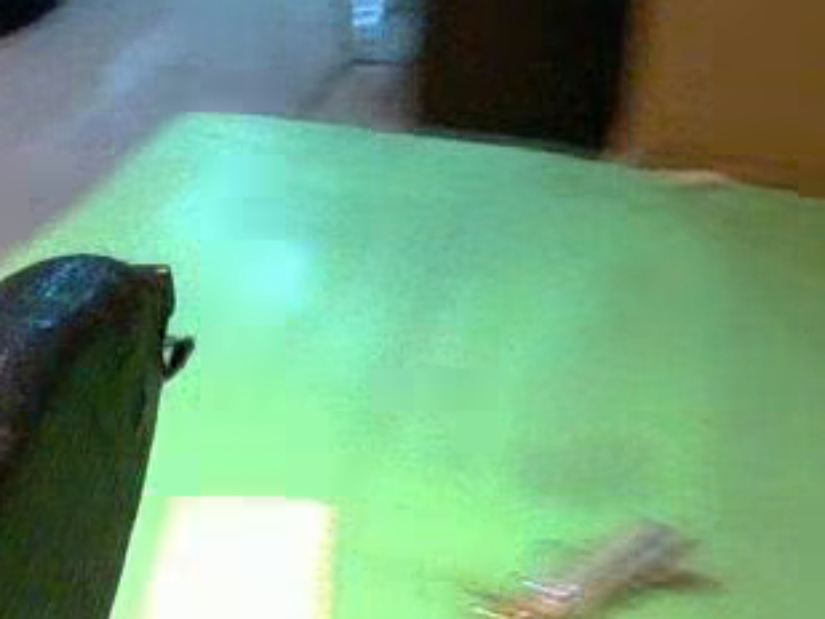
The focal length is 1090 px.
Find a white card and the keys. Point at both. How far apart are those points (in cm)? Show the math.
White card: at (238, 588), depth: about 37.1 cm
Keys: at (575, 572), depth: about 37.6 cm
Offset across the image: about 11.5 cm
Depth offset = 37.6 - 37.1 = 0.5 cm
Total distance = sqrt(offset across the image^2 + depth offset^2) = sqrt(11.5^2 + 0.5^2) = 11.5 cm
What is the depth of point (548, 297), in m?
0.555
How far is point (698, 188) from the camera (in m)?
0.677
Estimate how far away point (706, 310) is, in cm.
55.1
